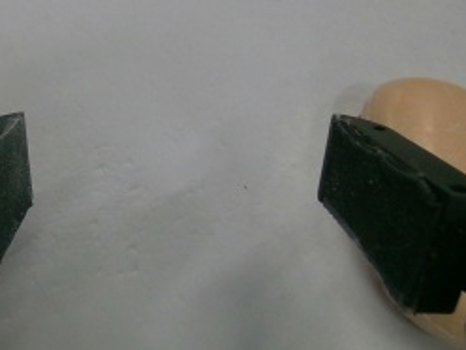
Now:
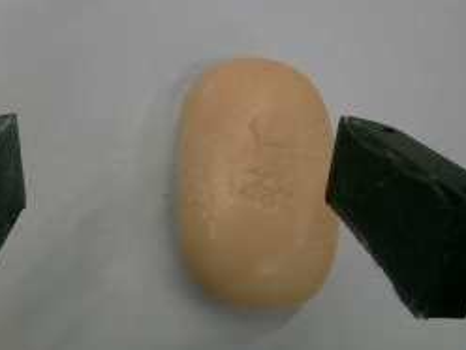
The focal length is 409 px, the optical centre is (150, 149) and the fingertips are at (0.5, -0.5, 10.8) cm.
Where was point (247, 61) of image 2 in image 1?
[420, 77]
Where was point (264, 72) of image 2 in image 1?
[444, 87]
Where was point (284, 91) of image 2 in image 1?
out of view
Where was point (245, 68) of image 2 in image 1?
[423, 82]
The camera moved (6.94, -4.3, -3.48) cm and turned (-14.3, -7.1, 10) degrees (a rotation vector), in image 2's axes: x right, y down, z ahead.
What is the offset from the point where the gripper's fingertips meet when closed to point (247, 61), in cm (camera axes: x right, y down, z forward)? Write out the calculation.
In image 1: (420, 77)
Lens distortion: small
Corrected for the turn = (420, 77) rotated by (14.3, 7.1, -10) degrees = (503, -112)
Shift in x = 503 − 247 = 256 px
Pixels from centre = 503 − 150 = 353 px
Depth = (focal length × move right − pixels from centre × move ahead) / shift = (409 × 6.94 − 353 × (-3.48)) / 256 = (2838.46 − (-1228.44)) / 256 = 4066.9 / 256 = 15.9 cm
Right of the camera = (x − centre x) × depth / focal length = (247 − 150) × 15.9 / 409 = 3.8 cm
Down from the camera = (y − centre y) × depth / focal length = (61 − 149) × 15.9 / 409 = -3.4 cm
From the fingertips = (right, down, depth) − fingertips = (3.8, -3.4, 15.9) − (0.5, -0.5, 10.8) = (3.3, -2.9, 5.1) cm
Between the fingers? no
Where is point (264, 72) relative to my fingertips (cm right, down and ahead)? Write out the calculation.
In image 1: (444, 87)
Lens distortion: small
Corrected for the turn = (444, 87) rotated by (14.3, 7.1, -10) degrees = (535, -106)
Shift in x = 535 − 264 = 271 px
Pixels from centre = 535 − 150 = 385 px
Depth = (focal length × move right − pixels from centre × move ahead) / shift = (409 × 6.94 − 385 × (-3.48)) / 271 = (2838.46 − (-1339.8)) / 271 = 4178.26 / 271 = 15.4 cm
Right of the camera = (x − centre x) × depth / focal length = (264 − 150) × 15.4 / 409 = 4.3 cm
Down from the camera = (y − centre y) × depth / focal length = (72 − 149) × 15.4 / 409 = -2.9 cm
From the fingertips = (right, down, depth) − fingertips = (4.3, -2.9, 15.4) − (0.5, -0.5, 10.8) = (3.8, -2.4, 4.6) cm
Between the fingers? no
